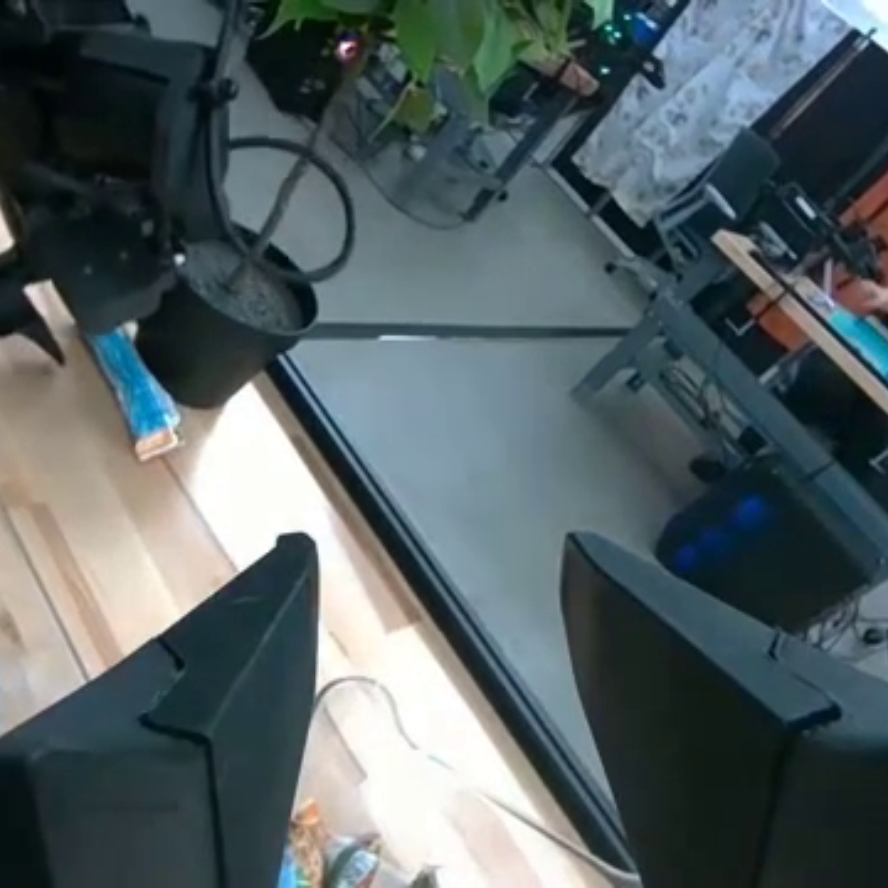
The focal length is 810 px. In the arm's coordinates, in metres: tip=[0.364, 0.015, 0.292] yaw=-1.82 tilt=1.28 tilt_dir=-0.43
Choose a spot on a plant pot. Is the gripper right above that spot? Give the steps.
Plant pot: at (228, 321)
Going straight down, the gripper lands: below the picture
Offset right in the picture ≈ 0.001 m
Offset up in the picture ≈ 0.372 m
Picture right, in the arm's axes = (cos(yaw), sin(yaw)) = (cos(-1.82), sin(-1.82)) = (-0.247, -0.969)
Picture up, in the arm's axes = (-sin(yaw), cos(yaw)) = (0.969, -0.247)
Move = offset right × picture right + offset up × picture up = 0.001 × (-0.247, -0.969) + 0.372 × (0.969, -0.247) = (0.360, -0.093) m
Target = tip + move = (0.364, 0.015) + (0.360, -0.093) = (0.724, -0.078) m
Length of the move = √(0.360² + (-0.093)²) = 0.372 m
Lined up (within 0.02 m)? 0.372 ≥ 0.02, so no
